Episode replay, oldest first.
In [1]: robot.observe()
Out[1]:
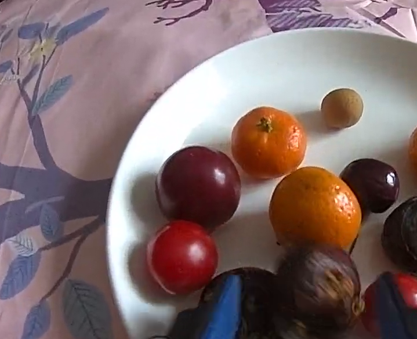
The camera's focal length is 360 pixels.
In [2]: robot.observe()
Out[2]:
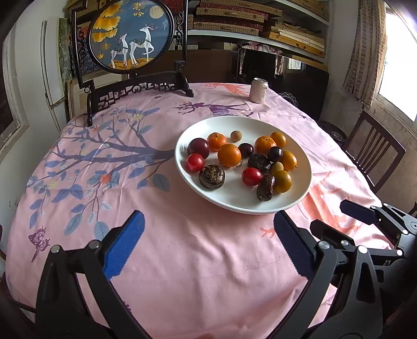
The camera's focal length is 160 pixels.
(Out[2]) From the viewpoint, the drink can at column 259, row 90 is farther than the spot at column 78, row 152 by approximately 8.4 in.
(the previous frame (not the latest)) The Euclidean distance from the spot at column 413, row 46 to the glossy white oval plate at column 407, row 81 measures 1.0 in.
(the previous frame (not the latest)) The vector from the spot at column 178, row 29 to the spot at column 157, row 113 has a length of 5.1 in.
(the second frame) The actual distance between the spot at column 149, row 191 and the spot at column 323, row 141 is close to 18.3 in.
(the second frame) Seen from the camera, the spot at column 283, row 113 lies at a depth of 19.0 in.
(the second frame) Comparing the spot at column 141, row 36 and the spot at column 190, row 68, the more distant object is the spot at column 190, row 68.
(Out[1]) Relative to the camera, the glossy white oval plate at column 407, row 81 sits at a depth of 8.2 in.
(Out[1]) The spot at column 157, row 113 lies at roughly 7.5 in from the camera.
